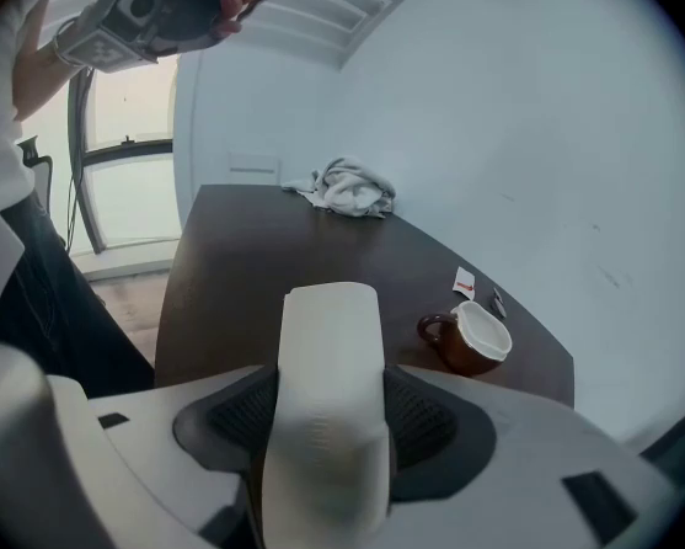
Given 10 centimetres, is point <223, 348> nearer the camera than that? nope
Which of point <360, 403> and point <209, 350> is at the front, depth-wise? point <360, 403>
Distance of point <209, 350> relative to point <156, 243>, in cm? 178 centimetres
What is the depth separation between point <359, 225> and point <292, 186>, the farther of the two, in cm? 15 centimetres
Could you work out the distance between point <223, 348> and point <360, 403>, in cm? 17 centimetres
Checking: how far is point <156, 243> from my camera right now, in cm? 115 centimetres
distance camera point <282, 105>
Measure in cm. 107 centimetres
How far are point <292, 186> and point <359, 225> from each other, in cm? 40 centimetres
